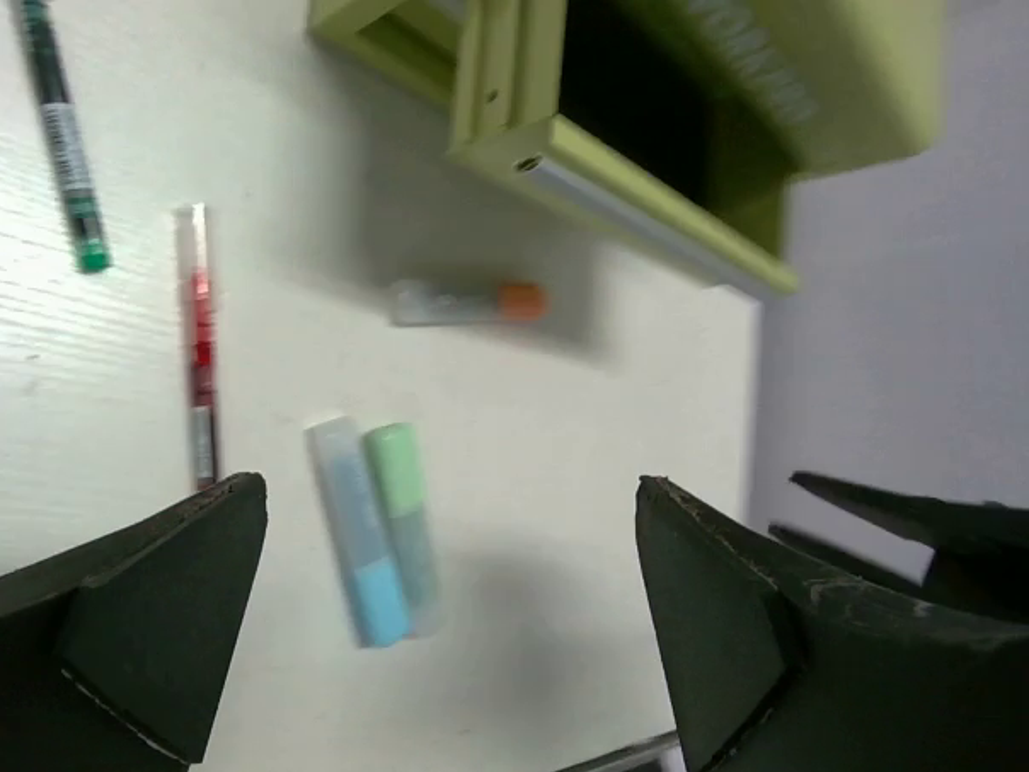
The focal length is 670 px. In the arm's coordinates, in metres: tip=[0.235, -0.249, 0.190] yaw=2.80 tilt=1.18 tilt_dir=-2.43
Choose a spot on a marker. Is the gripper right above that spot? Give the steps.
Marker: pixel (58, 111)
Going straight down, the gripper lands at: (119, 470)
Error right in the picture ≈ -0.029 m
Error up in the picture ≈ 0.129 m
Picture right, in the arm's axes = (cos(yaw), sin(yaw)) = (cos(2.80), sin(2.80)) = (-0.942, 0.335)
Picture up, in the arm's axes = (-sin(yaw), cos(yaw)) = (-0.335, -0.942)
Move = error right × picture right + error up × picture up = -0.029 × (-0.942, 0.335) + 0.129 × (-0.335, -0.942) = (-0.016, -0.131) m
Target = tip + move = (0.235, -0.249) + (-0.016, -0.131) = (0.219, -0.380) m
Distance to move = √((-0.016)² + (-0.131)²) = 0.132 m
Lined up (within 0.02 m)? 0.132 ≥ 0.02, so no
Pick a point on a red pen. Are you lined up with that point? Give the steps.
Red pen: pixel (189, 217)
Going straight down, the gripper lands at: (119, 470)
Error right in the picture ≈ 0.023 m
Error up in the picture ≈ 0.106 m
Picture right, in the arm's axes = (cos(yaw), sin(yaw)) = (cos(2.80), sin(2.80)) = (-0.942, 0.335)
Picture up, in the arm's axes = (-sin(yaw), cos(yaw)) = (-0.335, -0.942)
Move = error right × picture right + error up × picture up = 0.023 × (-0.942, 0.335) + 0.106 × (-0.335, -0.942) = (-0.057, -0.092) m
Target = tip + move = (0.235, -0.249) + (-0.057, -0.092) = (0.178, -0.341) m
Distance to move = √((-0.057)² + (-0.092)²) = 0.108 m
Lined up (within 0.02 m)? 0.108 ≥ 0.02, so no
